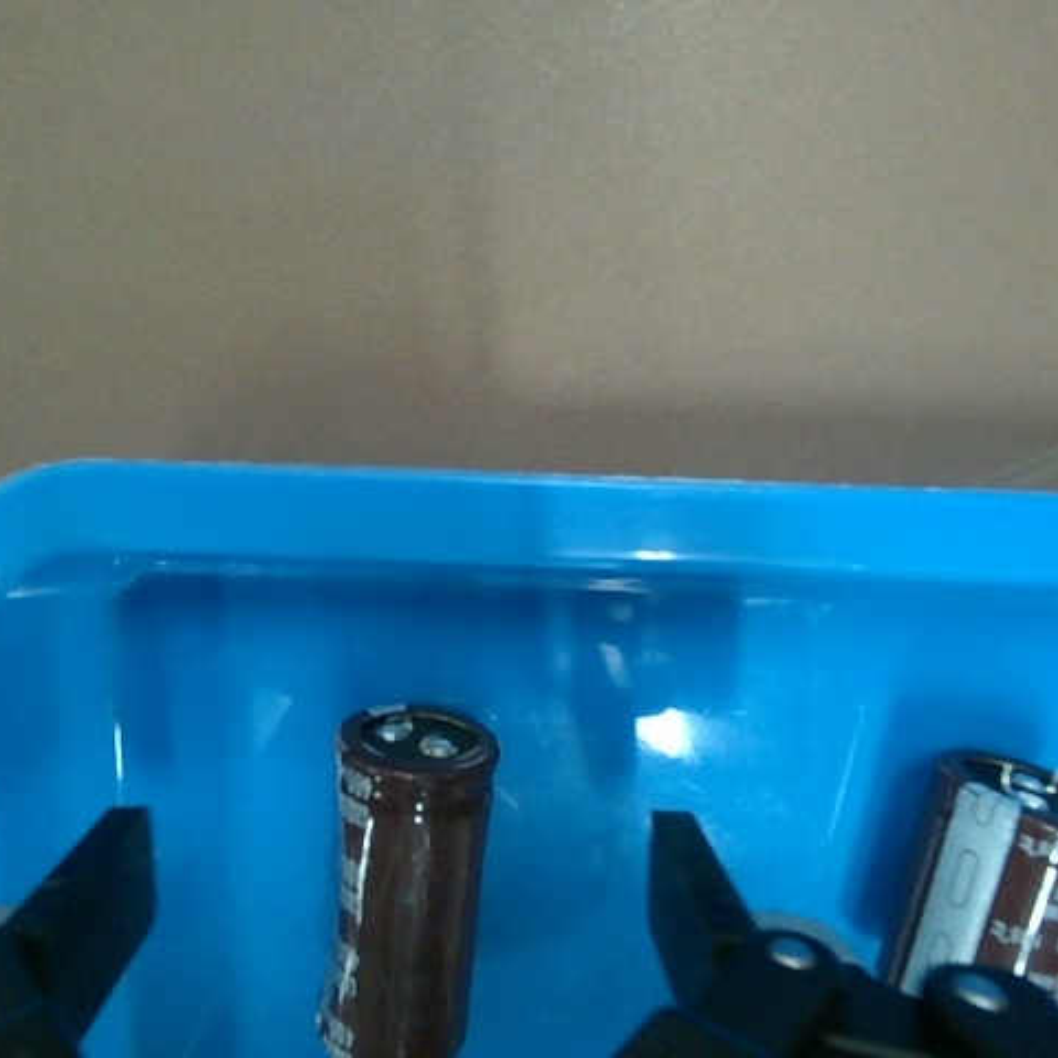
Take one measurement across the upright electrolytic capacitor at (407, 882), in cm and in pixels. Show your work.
Physical size ≈ 2.4 cm
Opposite edges: (341, 878), (482, 888)
Apparent size = √((482 − 341)² + (888 − 878)²) = 141 px
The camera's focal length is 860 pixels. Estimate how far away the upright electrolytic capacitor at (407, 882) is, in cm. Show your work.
Depth = focal length × physical size ÷ apparent size = 860 × 2.4 ÷ 141 = 14.6 cm
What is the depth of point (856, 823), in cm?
16.8
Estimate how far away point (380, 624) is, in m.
0.163
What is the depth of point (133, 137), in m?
0.152
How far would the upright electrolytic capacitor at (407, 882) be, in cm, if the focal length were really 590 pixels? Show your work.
Depth = focal length × physical size ÷ apparent size = 590 × 2.4 ÷ 141 = 10.0 cm
